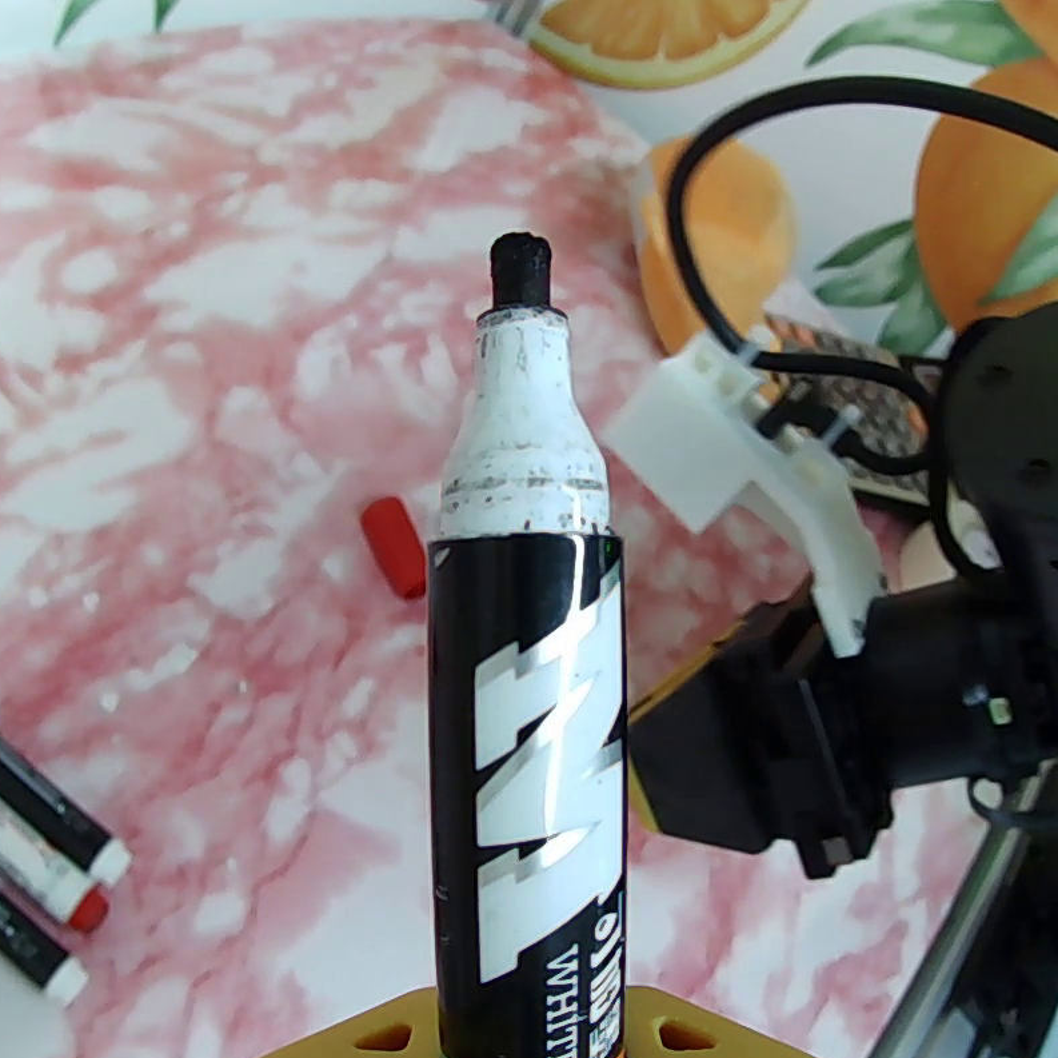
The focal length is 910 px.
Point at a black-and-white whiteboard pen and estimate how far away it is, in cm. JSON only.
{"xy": [523, 583], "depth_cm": 6.3}
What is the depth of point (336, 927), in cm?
25.8
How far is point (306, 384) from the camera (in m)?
0.37
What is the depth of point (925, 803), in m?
0.40
